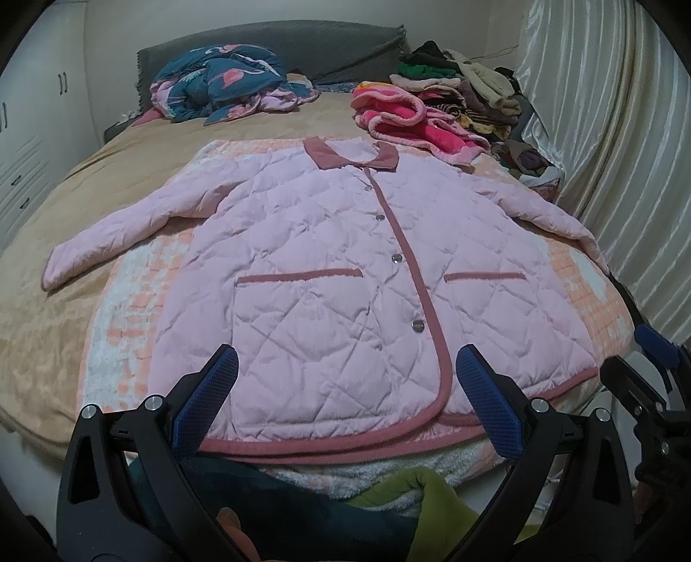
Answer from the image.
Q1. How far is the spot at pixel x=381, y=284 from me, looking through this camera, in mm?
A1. About 305 millimetres.

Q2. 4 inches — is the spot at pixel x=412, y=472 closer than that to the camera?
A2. No.

